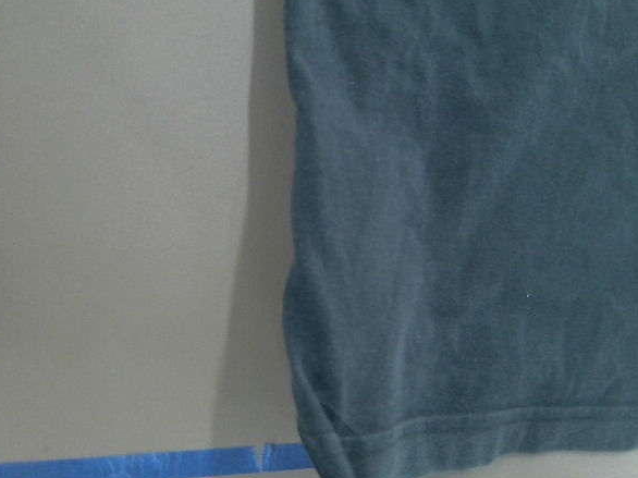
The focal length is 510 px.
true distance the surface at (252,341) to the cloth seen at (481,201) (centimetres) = 10.6
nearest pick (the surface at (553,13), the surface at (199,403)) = surface at (199,403)
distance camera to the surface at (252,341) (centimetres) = 18.2
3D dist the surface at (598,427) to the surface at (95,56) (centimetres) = 25.2
